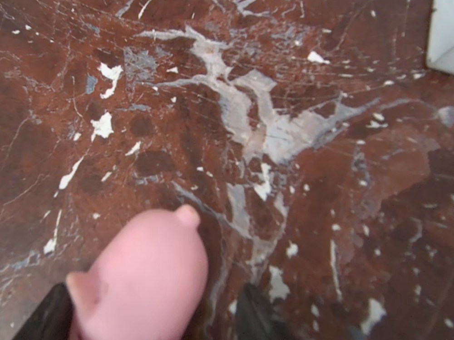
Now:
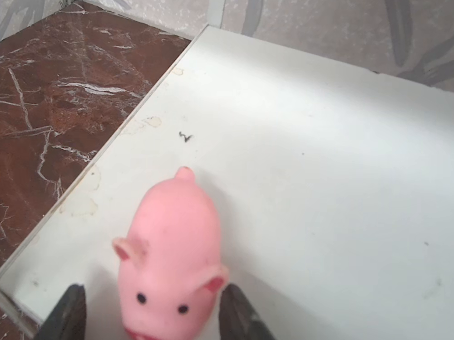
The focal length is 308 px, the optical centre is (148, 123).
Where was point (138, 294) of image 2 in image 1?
moved
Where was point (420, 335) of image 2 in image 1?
out of view
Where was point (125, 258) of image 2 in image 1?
moved
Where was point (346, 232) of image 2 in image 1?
out of view
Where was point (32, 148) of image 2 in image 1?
out of view
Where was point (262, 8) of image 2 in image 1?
out of view
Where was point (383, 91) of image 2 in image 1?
out of view
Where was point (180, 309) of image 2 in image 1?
moved
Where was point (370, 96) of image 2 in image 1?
out of view
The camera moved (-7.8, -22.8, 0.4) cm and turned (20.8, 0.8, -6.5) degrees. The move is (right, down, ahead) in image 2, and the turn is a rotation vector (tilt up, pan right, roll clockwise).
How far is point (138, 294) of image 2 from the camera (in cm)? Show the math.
In image 1: it moved, so can't triangulate
Depth: about 8.4 cm
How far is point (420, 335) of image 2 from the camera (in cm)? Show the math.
In image 1: out of view, so can't triangulate
Depth: about 9.5 cm
